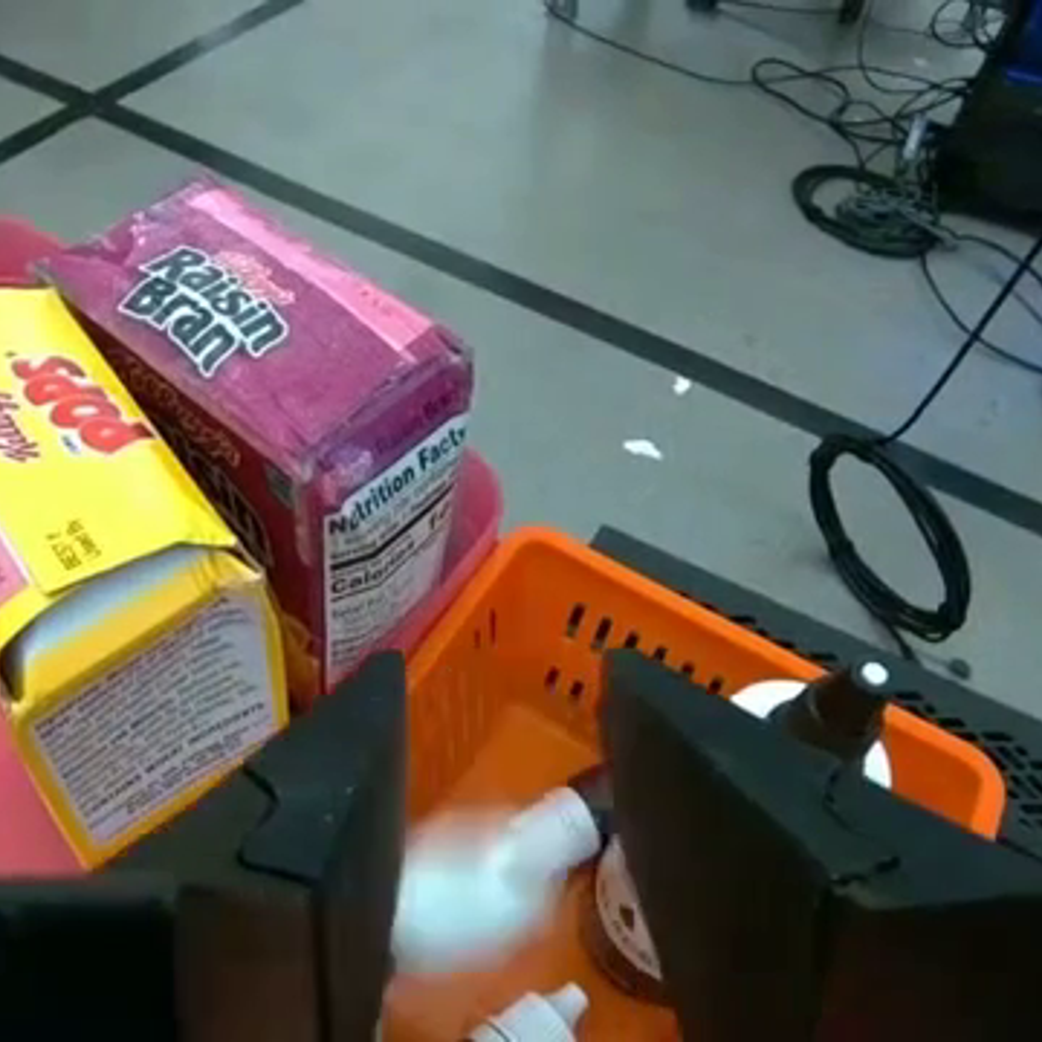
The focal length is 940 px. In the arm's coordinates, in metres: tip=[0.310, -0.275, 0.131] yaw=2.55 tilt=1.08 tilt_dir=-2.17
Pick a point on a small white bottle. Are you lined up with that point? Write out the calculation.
Small white bottle: at (476, 866)
Going straight down, the gripper lands at: (455, 991)
Gap right in the picture ≈ 0.006 m
Gap up in the picture ≈ 0.026 m
Picture right, in the arm's axes = (cos(yaw), sin(yaw)) = (cos(2.55), sin(2.55)) = (-0.830, 0.558)
Picture up, in the arm's axes = (-sin(yaw), cos(yaw)) = (-0.558, -0.830)
Move = gap right * picture right + gap up * picture up = 0.006 * (-0.830, 0.558) + 0.026 * (-0.558, -0.830) = (-0.019, -0.018) m
Target = tip + move = (0.310, -0.275) + (-0.019, -0.018) = (0.291, -0.293) m
Length of the move = sqrt((-0.019)^2 + (-0.018)^2) = 0.026 m
Lined up (within 0.02 m)? 0.026 >= 0.02, so no
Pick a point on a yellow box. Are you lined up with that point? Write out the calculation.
Yellow box: at (73, 551)
Going straight down, the gripper lands at: (455, 991)
Gap right in the picture ≈ -0.053 m
Gap up in the picture ≈ 0.018 m
Picture right, in the arm's axes = (cos(yaw), sin(yaw)) = (cos(2.55), sin(2.55)) = (-0.830, 0.558)
Picture up, in the arm's axes = (-sin(yaw), cos(yaw)) = (-0.558, -0.830)
Move = gap right * picture right + gap up * picture up = -0.053 * (-0.830, 0.558) + 0.018 * (-0.558, -0.830) = (0.034, -0.045) m
Target = tip + move = (0.310, -0.275) + (0.034, -0.045) = (0.344, -0.320) m
Length of the move = sqrt(0.034^2 + (-0.045)^2) = 0.056 m
Lined up (within 0.02 m)? 0.056 >= 0.02, so no
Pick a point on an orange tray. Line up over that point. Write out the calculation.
Orange tray: at (562, 617)
Going straight down, the gripper lands at: (455, 991)
Gap right in the picture ≈ 0.027 m
Gap up in the picture ≈ 0.074 m
Picture right, in the arm's axes = (cos(yaw), sin(yaw)) = (cos(2.55), sin(2.55)) = (-0.830, 0.558)
Picture up, in the arm's axes = (-sin(yaw), cos(yaw)) = (-0.558, -0.830)
Move = gap right * picture right + gap up * picture up = 0.027 * (-0.830, 0.558) + 0.074 * (-0.558, -0.830) = (-0.064, -0.046) m
Target = tip + move = (0.310, -0.275) + (-0.064, -0.046) = (0.246, -0.321) m
Length of the move = sqrt((-0.064)^2 + (-0.046)^2) = 0.079 m
Lined up before the move (within 0.02 m)? 0.079 >= 0.02, so no
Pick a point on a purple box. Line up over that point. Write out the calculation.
Purple box: at (305, 392)
Going straight down, the gripper lands at: (455, 991)
Gap right in the picture ≈ -0.027 m
Gap up in the picture ≈ 0.054 m
Picture right, in the arm's axes = (cos(yaw), sin(yaw)) = (cos(2.55), sin(2.55)) = (-0.830, 0.558)
Picture up, in the arm's axes = (-sin(yaw), cos(yaw)) = (-0.558, -0.830)
Move = gap right * picture right + gap up * picture up = -0.027 * (-0.830, 0.558) + 0.054 * (-0.558, -0.830) = (-0.008, -0.060) m
Target = tip + move = (0.310, -0.275) + (-0.008, -0.060) = (0.302, -0.335) m
Length of the move = sqrt((-0.008)^2 + (-0.060)^2) = 0.061 m
Lined up before the move (within 0.02 m)? 0.061 >= 0.02, so no
